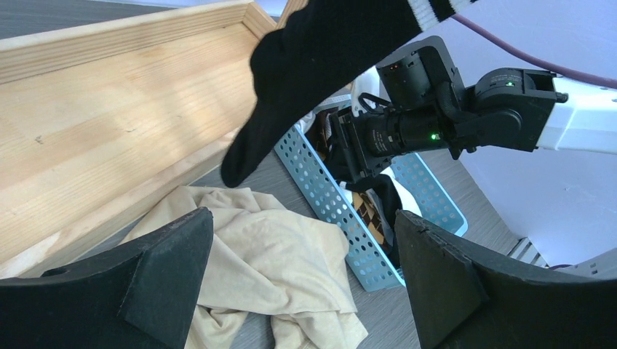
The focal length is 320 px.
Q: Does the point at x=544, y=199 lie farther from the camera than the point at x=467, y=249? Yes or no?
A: yes
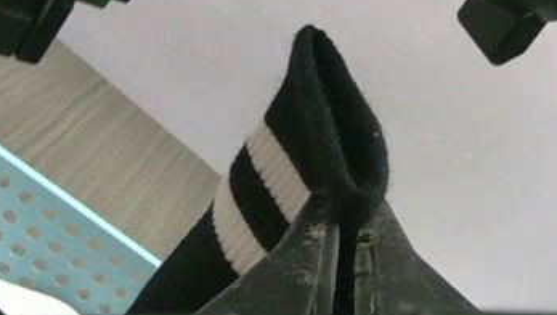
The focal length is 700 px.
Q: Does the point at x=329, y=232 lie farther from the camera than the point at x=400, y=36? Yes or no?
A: no
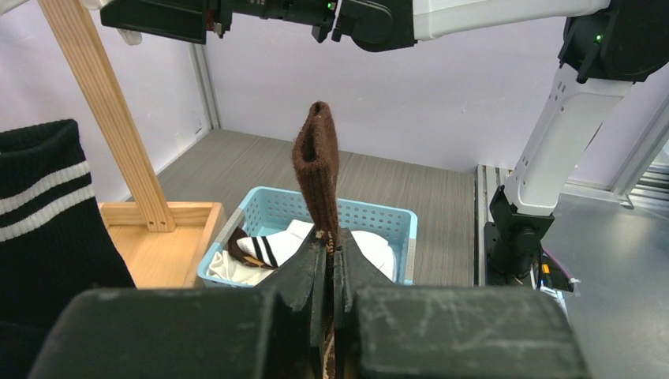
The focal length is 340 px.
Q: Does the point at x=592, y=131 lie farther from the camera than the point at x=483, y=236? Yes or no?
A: no
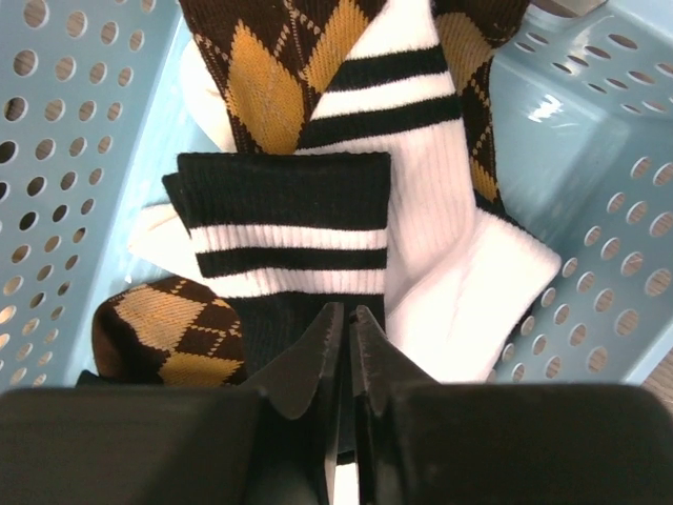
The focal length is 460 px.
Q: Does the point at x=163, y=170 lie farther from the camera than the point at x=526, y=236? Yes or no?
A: yes
